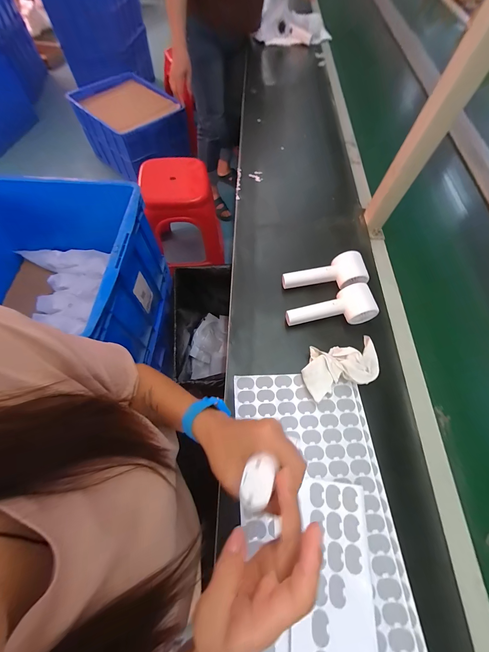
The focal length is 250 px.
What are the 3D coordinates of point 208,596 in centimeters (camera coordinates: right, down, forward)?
(-2.4, 18.4, 17.1)

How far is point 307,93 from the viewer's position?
1.035 metres

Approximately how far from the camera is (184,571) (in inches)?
9.62

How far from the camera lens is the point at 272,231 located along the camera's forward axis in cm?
58.8

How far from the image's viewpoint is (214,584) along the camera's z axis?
0.174 m

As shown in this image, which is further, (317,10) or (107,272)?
(317,10)

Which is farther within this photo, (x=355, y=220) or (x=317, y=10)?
(x=317, y=10)

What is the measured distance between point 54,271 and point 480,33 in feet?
4.103

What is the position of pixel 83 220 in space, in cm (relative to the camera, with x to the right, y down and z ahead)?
(-56.1, -36.7, 87.1)

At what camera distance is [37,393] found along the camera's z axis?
186 mm

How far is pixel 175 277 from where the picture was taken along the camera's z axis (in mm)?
866

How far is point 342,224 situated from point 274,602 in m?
0.623

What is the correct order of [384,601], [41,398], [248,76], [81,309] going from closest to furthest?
1. [41,398]
2. [384,601]
3. [81,309]
4. [248,76]

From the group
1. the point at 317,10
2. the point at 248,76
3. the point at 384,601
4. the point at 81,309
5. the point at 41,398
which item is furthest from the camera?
the point at 317,10

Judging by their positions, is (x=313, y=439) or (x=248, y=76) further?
(x=248, y=76)

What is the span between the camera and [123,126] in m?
2.149

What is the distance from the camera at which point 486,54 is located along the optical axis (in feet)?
1.049

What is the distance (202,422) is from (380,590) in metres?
0.311

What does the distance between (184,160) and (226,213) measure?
1.986ft

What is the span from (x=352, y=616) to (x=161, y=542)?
25.2cm

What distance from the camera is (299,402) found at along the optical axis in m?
0.413

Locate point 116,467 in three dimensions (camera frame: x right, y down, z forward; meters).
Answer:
(-0.113, 0.125, 0.222)

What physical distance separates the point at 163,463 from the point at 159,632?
12.3 centimetres
